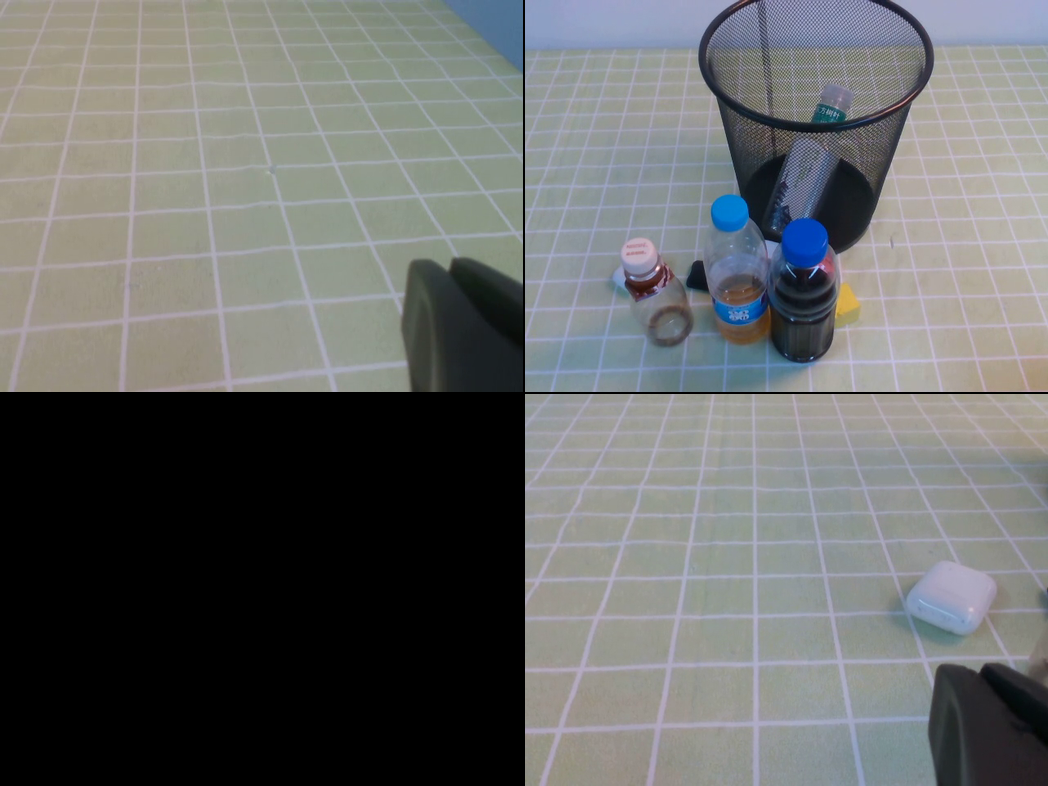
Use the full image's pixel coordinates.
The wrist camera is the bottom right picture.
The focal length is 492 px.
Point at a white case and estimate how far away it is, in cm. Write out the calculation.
Location: (952, 596)
Edges: (918, 581), (987, 610)
Span in pixels = √((987 - 918)² + (610 - 581)²) = 75 px
Actual span ≈ 4.3 cm
Distance = focal length × actual span / span in pixels = 492 × 4.3 / 75 = 28.2 cm
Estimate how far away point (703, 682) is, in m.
0.269
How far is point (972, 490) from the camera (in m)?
0.425
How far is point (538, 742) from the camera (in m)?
0.241
